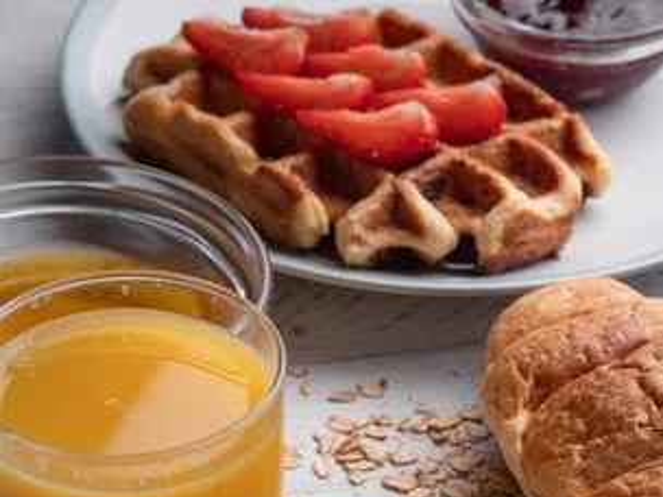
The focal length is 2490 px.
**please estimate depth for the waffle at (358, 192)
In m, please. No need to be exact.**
0.71 m from the camera.

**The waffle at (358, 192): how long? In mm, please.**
That's around 138 mm.

